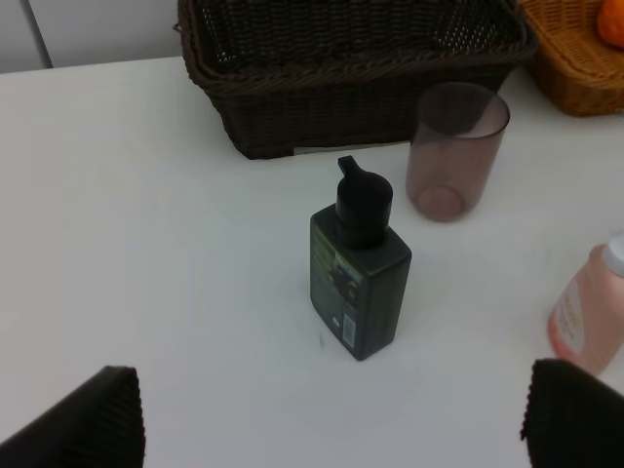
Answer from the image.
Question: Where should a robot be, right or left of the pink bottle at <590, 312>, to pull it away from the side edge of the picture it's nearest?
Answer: left

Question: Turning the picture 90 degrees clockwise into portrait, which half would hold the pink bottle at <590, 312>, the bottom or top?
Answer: bottom

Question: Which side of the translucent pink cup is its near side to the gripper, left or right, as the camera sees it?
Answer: left

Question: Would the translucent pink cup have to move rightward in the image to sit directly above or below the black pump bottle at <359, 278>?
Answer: no

